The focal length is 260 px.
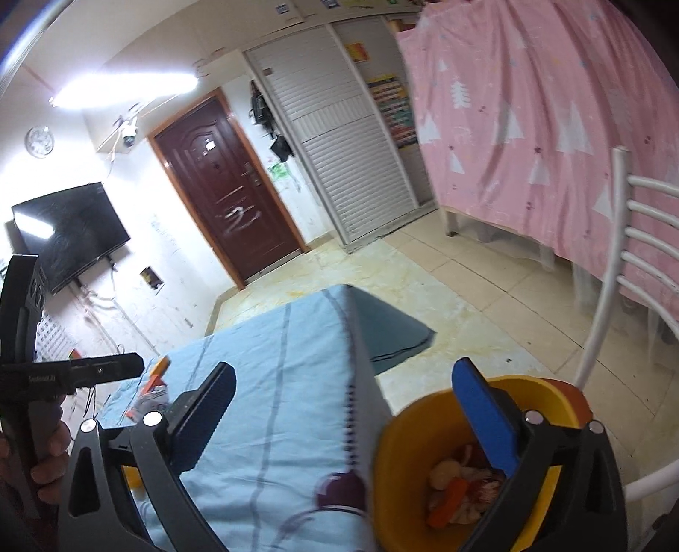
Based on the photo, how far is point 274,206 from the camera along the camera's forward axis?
103.10 inches

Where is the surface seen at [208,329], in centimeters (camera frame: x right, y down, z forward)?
(-123.6, 49.3, 221.4)

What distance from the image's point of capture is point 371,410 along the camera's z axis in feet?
0.808

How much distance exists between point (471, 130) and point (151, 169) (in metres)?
2.828

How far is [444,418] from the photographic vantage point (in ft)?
0.952

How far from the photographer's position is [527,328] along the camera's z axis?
36.49 inches

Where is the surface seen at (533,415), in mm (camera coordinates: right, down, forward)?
(64, 45, 59)

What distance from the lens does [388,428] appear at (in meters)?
0.264

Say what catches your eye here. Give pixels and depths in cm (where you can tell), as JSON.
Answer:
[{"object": "yellow bin", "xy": [395, 459], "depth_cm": 24.6}, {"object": "white chair", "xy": [612, 264]}]

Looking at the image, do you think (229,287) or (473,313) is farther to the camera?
(229,287)

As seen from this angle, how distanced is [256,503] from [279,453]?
0.162 ft

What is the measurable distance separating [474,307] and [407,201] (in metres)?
1.365

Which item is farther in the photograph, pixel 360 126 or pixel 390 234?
pixel 390 234

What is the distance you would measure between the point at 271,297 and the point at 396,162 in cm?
163.2

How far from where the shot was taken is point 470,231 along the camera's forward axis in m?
1.762

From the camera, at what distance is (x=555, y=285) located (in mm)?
998

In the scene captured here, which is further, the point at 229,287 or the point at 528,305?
the point at 229,287

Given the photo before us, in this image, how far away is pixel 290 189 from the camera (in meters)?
2.554
